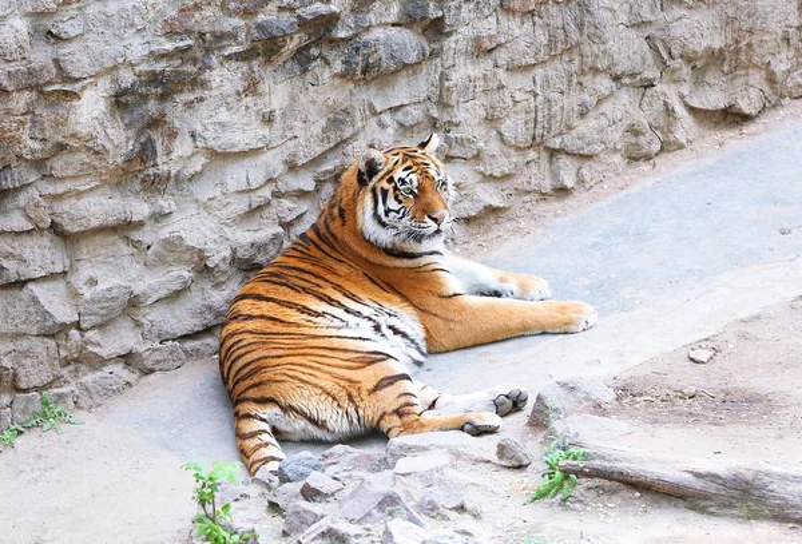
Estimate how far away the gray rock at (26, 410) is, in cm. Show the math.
Endpoints: (20, 393), (20, 424)
True size ≈ 13.6 cm
Apparent size = 424 − 393 = 31 px
Focal length ≈ 2410 px
Depth = focal length × true size ÷ apparent size = 2410 × 13.6 ÷ 31 = 1057.3 cm
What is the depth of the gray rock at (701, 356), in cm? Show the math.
Endpoints: (687, 355), (715, 355)
True size ≈ 11.9 cm
Apparent size = 715 − 687 = 28 px
Depth = focal length × true size ÷ apparent size = 2410 × 11.9 ÷ 28 = 1024.2 cm
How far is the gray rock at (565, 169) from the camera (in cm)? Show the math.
Endpoints: (563, 154), (563, 189)
True size ≈ 21.3 cm
Apparent size = 189 − 154 = 35 px
Depth = focal length × true size ÷ apparent size = 2410 × 21.3 ÷ 35 = 1466.7 cm
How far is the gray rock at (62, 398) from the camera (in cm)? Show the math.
Endpoints: (46, 392), (75, 392)
True size ≈ 13.0 cm
Apparent size = 75 − 46 = 29 px
Depth = focal length × true size ÷ apparent size = 2410 × 13.0 ÷ 29 = 1080.3 cm
